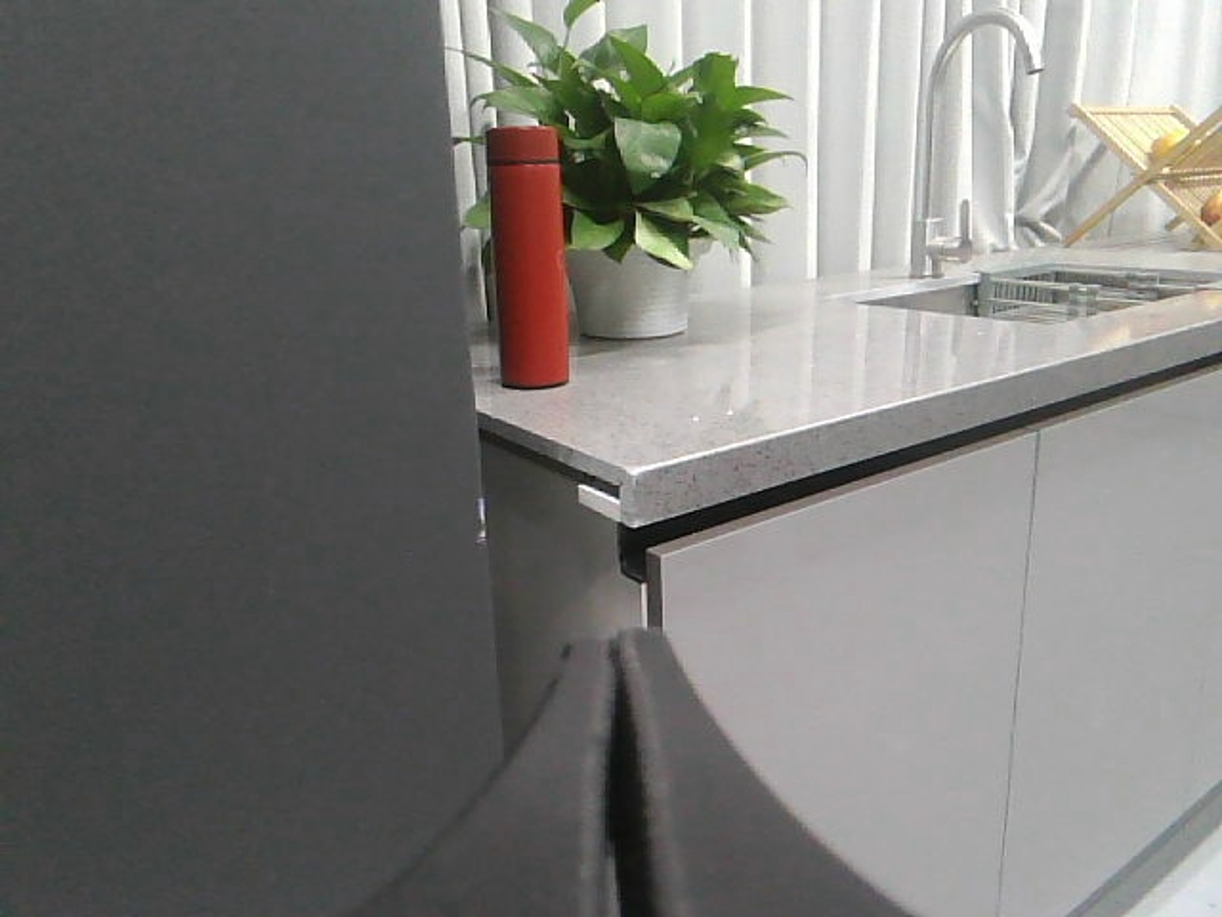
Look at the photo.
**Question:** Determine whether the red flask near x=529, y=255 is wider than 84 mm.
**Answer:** nope

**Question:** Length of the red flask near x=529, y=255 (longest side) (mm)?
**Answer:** 242

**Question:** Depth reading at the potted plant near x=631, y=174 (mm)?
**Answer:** 1003

